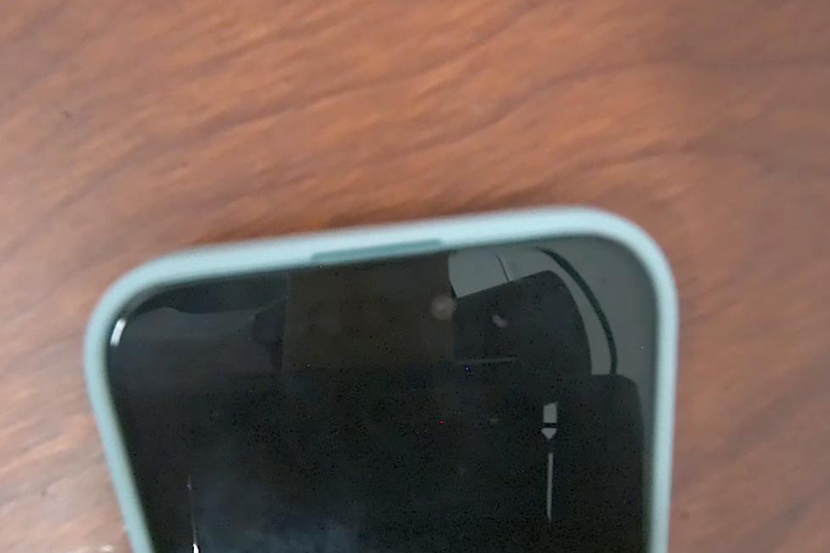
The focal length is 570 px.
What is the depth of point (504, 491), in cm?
8.3
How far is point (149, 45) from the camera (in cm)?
7.0
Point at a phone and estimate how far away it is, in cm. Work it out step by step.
Position in the image: (385, 407)
Opposite edges: (126, 524), (666, 524)
Apparent size = 666 - 126 = 540 px
True size ≈ 8.0 cm
Distance = focal length * true size / apparent size = 570 * 8.0 / 540 = 8.4 cm
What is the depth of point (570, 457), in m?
0.083
